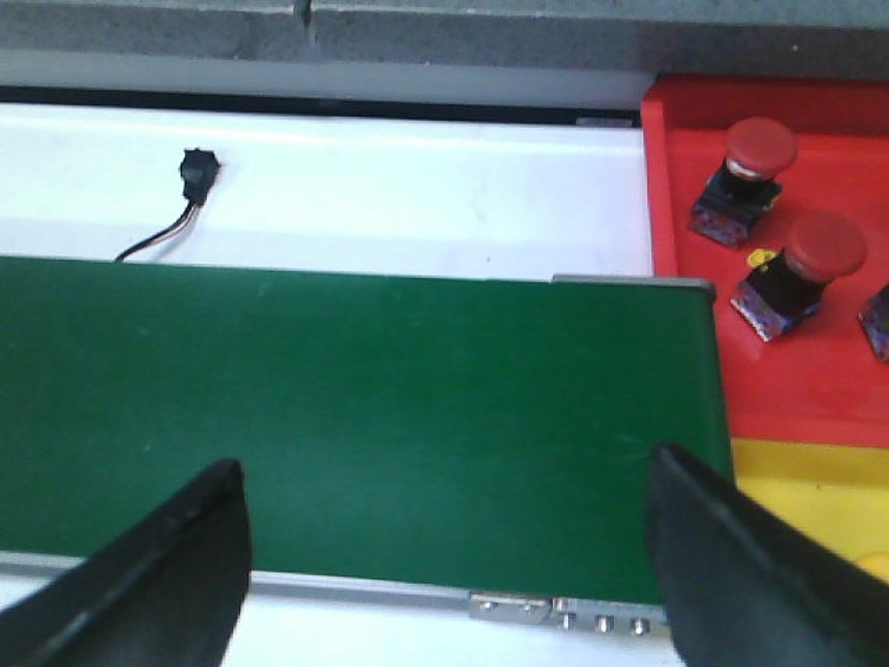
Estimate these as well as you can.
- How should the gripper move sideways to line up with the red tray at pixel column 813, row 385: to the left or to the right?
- Right.
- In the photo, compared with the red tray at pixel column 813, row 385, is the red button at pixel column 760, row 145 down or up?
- Up.
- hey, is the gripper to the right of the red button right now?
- No.
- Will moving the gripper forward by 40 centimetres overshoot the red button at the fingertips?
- Yes.
